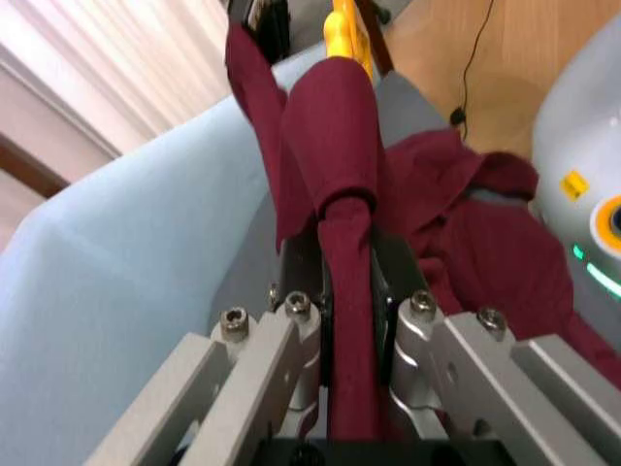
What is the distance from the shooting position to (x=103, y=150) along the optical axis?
38.52 inches

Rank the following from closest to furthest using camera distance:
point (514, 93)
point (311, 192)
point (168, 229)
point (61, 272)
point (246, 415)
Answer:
point (246, 415)
point (311, 192)
point (61, 272)
point (168, 229)
point (514, 93)

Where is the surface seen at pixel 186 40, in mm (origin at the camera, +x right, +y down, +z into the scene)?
(-364, -442, 928)

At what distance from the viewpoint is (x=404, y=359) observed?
91 millimetres

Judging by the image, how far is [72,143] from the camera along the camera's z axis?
92.0cm

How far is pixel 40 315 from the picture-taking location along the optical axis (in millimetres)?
447

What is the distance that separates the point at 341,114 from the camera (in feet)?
0.402

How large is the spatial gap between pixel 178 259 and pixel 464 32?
1.141 m

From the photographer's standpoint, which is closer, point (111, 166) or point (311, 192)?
point (311, 192)

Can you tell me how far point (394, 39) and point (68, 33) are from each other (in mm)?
1169

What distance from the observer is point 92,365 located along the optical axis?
474 mm

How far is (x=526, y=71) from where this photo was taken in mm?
930

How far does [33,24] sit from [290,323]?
1085 millimetres

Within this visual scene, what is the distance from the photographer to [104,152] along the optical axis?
3.226 ft

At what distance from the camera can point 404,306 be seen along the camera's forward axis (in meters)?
0.092

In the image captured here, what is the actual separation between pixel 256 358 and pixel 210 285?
67.2 centimetres

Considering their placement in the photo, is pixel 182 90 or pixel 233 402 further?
pixel 182 90

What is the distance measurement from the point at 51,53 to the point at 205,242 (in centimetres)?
62.6

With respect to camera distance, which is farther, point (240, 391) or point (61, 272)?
point (61, 272)

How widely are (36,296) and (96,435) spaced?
179 mm

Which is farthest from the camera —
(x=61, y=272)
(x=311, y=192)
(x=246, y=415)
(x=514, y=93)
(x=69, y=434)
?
(x=514, y=93)

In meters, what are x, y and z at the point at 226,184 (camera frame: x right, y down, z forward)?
(-0.161, -0.076, 0.616)

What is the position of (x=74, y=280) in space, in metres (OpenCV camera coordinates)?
(-0.394, 0.055, 0.520)
